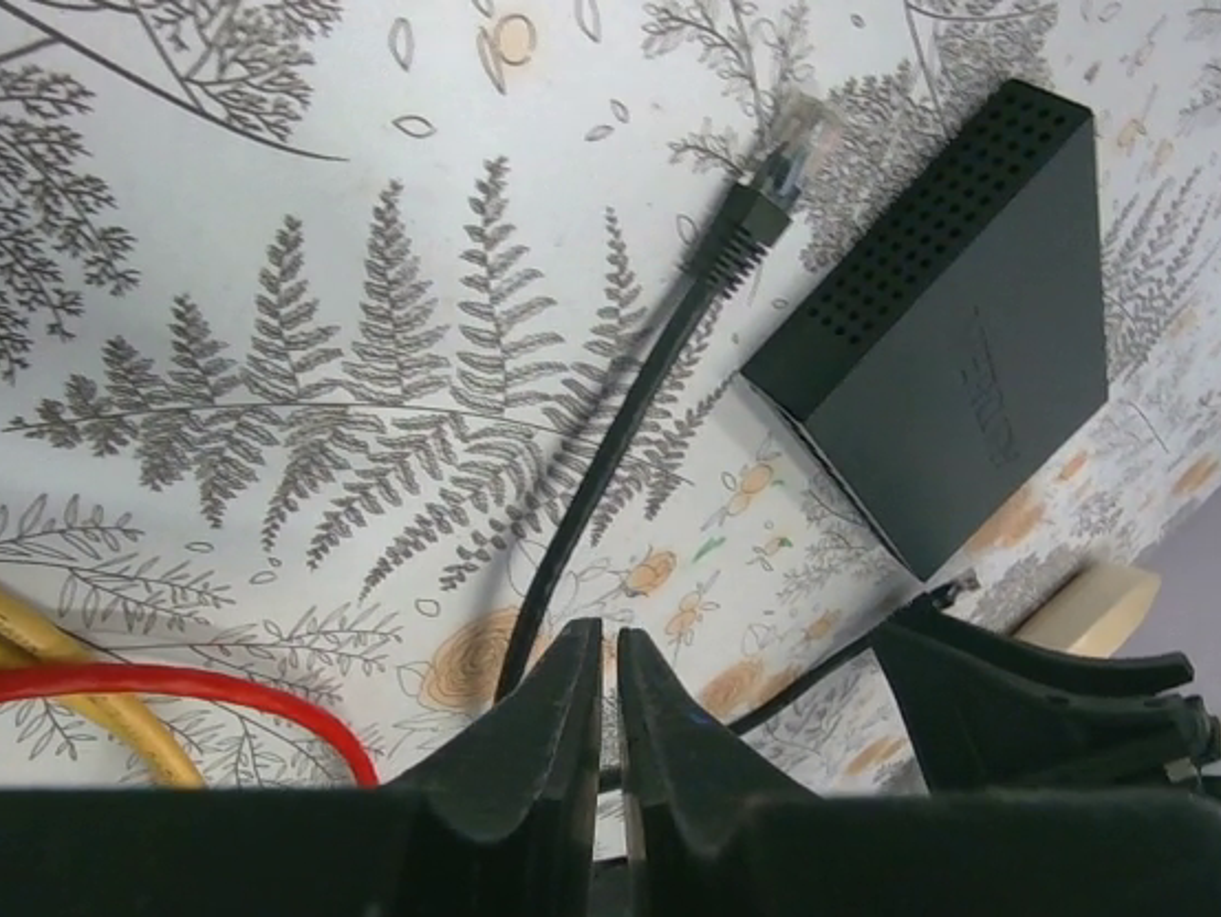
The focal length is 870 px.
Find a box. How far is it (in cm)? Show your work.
Location: (964, 331)
Endpoints: (835, 479), (1098, 194)
Span in the image = √((1098 - 835)² + (479 - 194)²) = 388 px
Real span ≈ 10.1 cm
Distance = focal length · real span / span in the image = 870 · 10.1 / 388 = 22.6 cm
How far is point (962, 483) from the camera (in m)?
0.298
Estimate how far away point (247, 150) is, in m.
0.126
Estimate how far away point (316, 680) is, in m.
0.210
